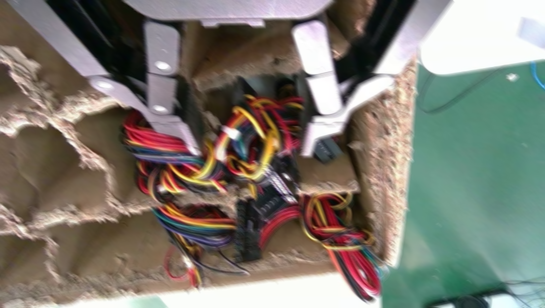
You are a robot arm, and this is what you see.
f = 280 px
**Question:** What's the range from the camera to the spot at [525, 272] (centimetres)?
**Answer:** 168.6 cm

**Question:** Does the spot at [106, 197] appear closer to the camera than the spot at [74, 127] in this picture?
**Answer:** no

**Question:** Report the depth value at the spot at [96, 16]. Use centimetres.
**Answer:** 8.6 cm

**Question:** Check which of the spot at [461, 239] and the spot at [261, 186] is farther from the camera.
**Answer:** the spot at [461, 239]

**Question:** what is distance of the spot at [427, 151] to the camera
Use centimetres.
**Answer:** 122.5 cm

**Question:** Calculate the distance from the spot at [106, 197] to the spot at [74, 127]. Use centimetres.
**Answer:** 6.8 cm

